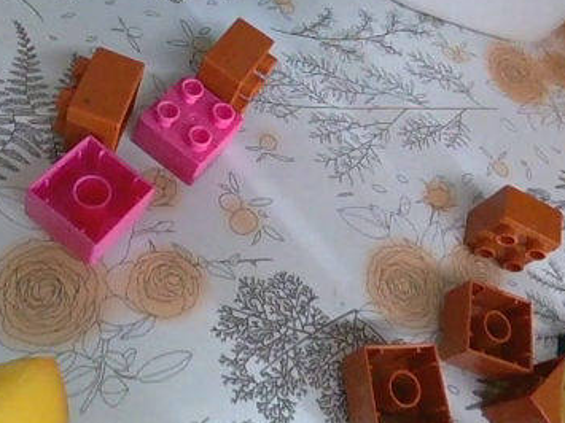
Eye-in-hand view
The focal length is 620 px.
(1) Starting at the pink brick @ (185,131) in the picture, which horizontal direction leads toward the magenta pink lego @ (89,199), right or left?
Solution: Left.
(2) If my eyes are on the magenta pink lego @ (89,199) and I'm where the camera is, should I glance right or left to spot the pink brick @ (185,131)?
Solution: Right.
